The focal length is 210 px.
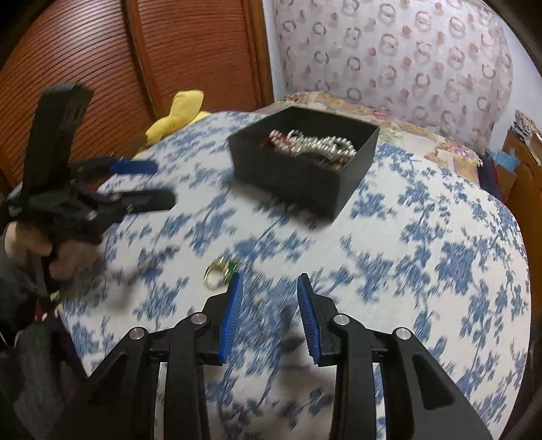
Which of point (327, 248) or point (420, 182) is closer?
point (327, 248)

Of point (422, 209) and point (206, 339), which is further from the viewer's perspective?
point (422, 209)

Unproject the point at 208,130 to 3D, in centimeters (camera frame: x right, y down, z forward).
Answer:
(-12.4, -19.8, 37.5)

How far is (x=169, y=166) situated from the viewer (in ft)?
0.971

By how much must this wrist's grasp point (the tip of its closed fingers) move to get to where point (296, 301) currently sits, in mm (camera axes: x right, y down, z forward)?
(18, 17, 15)

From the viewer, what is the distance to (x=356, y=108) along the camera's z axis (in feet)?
3.588

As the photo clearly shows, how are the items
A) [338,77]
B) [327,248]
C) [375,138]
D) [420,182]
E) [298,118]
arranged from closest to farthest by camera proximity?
[327,248] < [375,138] < [420,182] < [298,118] < [338,77]

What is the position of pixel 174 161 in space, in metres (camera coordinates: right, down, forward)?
(-0.156, -0.109, 0.304)

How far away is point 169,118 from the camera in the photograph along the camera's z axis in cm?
54.0

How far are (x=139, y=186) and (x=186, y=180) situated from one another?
0.090 metres

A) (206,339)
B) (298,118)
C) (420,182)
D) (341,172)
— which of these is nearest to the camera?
(206,339)

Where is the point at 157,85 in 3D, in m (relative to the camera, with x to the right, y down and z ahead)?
(-0.474, -0.602, 0.629)

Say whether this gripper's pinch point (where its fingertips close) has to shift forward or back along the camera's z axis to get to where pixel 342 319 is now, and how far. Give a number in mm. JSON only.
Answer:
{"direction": "back", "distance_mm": 56}

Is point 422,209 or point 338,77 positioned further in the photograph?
point 338,77

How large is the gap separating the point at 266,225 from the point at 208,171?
5.26 inches

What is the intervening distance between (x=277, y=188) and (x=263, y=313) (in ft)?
0.395

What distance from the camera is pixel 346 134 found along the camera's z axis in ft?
0.772

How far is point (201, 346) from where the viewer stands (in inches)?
2.43

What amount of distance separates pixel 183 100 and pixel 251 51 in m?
0.795

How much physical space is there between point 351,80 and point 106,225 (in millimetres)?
2152

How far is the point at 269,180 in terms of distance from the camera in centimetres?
20.6

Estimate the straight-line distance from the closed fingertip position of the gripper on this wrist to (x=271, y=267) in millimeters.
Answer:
36

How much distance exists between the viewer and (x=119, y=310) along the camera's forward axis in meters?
0.146

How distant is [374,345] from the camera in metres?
0.061

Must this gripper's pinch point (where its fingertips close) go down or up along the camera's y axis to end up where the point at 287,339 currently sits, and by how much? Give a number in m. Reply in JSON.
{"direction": "down", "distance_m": 0.039}

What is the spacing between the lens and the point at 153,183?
270mm

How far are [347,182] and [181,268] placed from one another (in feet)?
0.537
